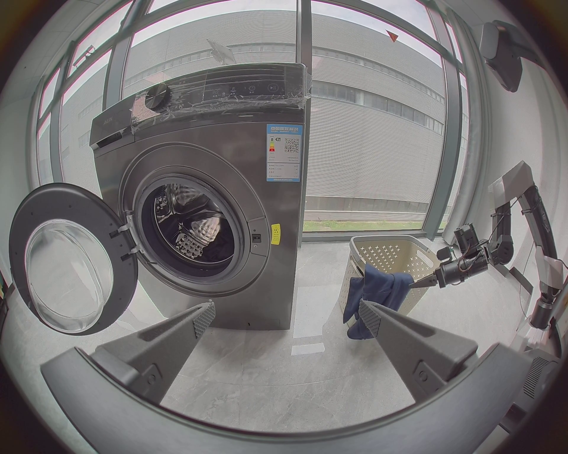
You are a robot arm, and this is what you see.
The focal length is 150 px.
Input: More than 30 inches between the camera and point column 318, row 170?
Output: Yes
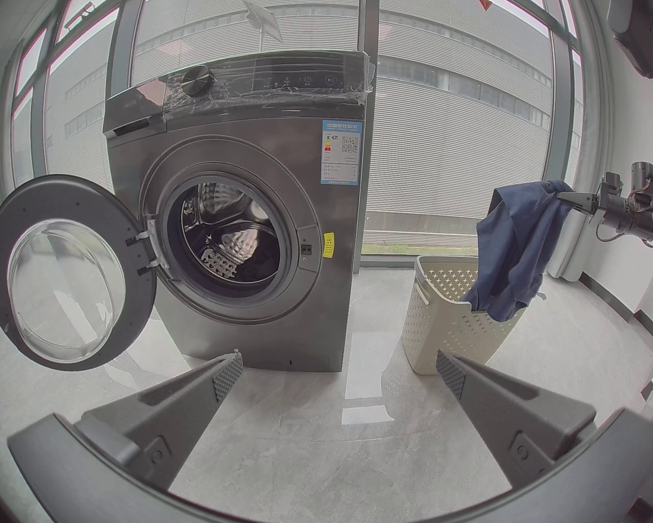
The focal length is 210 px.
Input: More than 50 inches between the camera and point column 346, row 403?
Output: No
